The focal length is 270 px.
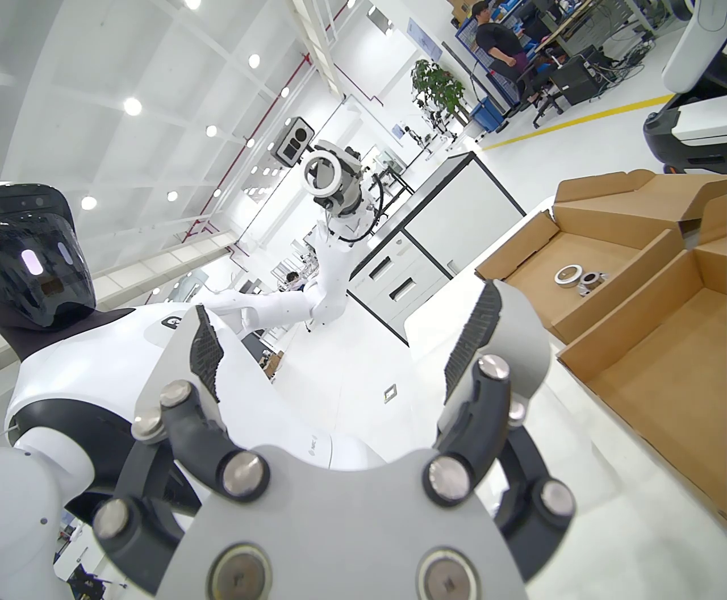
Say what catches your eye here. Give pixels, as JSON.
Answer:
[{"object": "flat ring", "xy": [569, 274]}]

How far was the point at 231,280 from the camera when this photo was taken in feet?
18.839

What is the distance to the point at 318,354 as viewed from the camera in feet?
13.261

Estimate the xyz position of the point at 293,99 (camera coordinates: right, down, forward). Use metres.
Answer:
(-1.079, -3.830, 5.277)

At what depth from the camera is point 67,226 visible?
0.419m

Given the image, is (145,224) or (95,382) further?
(145,224)

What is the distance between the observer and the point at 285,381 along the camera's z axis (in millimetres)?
4223

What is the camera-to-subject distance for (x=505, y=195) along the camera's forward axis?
988 mm

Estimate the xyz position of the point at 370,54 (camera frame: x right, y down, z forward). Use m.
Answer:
(0.423, -4.551, 4.985)

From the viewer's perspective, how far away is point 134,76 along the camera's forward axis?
298.8 cm

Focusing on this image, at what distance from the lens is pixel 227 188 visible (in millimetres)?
5638

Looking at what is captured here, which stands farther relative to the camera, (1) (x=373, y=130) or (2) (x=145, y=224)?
(1) (x=373, y=130)

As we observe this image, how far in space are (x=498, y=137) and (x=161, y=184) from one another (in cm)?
551.3

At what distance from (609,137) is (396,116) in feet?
13.671

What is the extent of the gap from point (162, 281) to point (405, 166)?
16.930 feet

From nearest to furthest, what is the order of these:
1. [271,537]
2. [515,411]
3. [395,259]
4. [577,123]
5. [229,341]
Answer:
[271,537] < [515,411] < [229,341] < [395,259] < [577,123]

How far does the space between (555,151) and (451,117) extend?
2539 millimetres

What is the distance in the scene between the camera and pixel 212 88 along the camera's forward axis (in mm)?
3922
